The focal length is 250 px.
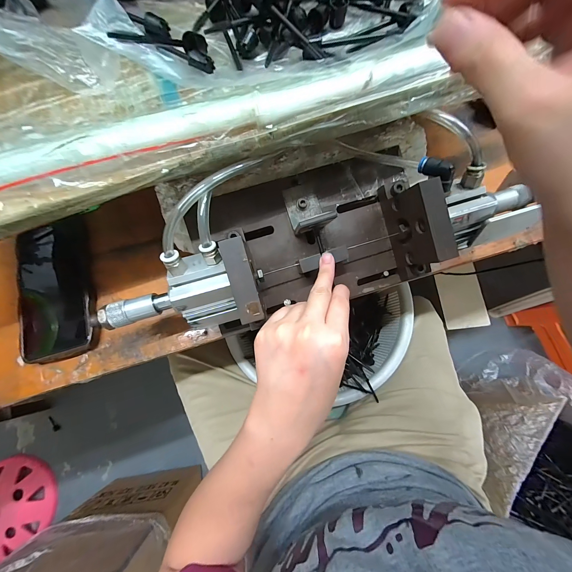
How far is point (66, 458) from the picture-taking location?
0.907 metres

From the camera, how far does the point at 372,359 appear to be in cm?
49.9

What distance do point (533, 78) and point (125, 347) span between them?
37.9 centimetres

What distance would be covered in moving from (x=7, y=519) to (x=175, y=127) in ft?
4.583

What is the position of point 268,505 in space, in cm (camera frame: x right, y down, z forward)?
(-2.3, 29.9, 34.1)

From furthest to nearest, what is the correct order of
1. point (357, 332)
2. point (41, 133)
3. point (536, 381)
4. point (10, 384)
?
1. point (536, 381)
2. point (357, 332)
3. point (10, 384)
4. point (41, 133)

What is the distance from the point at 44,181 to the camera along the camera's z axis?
0.582 feet

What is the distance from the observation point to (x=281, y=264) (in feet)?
0.900

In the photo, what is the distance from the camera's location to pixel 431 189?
211mm

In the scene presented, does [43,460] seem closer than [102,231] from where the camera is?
No

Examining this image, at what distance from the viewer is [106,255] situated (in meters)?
0.318

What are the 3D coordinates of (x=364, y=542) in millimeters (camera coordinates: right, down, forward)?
(65, 212, 207)

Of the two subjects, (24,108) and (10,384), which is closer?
(24,108)

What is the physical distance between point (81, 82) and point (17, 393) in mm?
316

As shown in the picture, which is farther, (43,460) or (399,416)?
(43,460)

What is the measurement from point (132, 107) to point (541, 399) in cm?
83.9

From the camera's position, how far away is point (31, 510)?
85.5 cm

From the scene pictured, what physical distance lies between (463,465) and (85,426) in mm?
1191

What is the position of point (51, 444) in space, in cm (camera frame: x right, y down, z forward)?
(-85.5, 58.0, 91.2)

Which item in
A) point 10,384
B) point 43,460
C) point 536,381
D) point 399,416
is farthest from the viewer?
point 43,460

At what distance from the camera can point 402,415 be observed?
0.387m

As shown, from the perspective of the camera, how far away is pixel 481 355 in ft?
2.119

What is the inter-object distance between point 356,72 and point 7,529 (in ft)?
4.968
